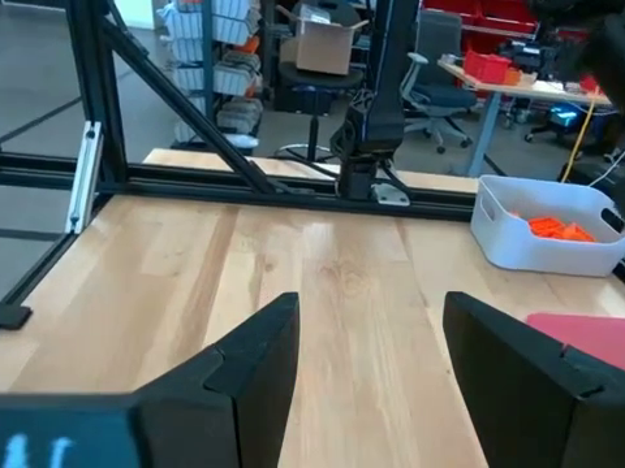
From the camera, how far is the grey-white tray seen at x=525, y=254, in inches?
20.3 in
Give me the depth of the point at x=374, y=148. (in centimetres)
58.2 cm
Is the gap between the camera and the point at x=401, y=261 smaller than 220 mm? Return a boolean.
false
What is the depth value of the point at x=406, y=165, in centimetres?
291.7 cm
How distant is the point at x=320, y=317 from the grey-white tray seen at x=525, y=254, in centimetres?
27.6 cm
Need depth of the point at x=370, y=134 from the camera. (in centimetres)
56.4 cm
